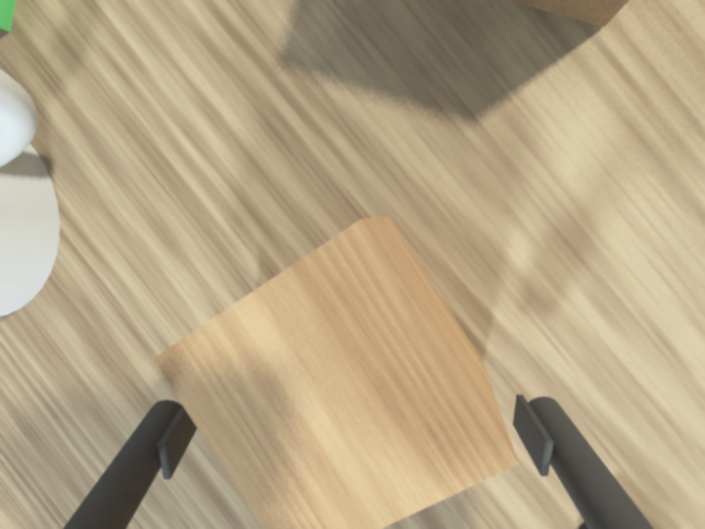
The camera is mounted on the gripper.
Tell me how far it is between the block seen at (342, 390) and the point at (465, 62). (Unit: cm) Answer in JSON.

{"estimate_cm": 9.6}

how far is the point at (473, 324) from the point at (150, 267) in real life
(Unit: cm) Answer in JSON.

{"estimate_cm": 11.0}

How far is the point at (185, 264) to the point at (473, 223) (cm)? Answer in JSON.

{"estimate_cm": 9.5}

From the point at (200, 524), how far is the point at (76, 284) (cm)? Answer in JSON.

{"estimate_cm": 9.9}

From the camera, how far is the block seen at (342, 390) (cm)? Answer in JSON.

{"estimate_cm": 8.0}

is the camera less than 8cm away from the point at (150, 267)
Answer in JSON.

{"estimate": false}

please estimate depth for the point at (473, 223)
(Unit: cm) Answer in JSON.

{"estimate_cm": 12.2}

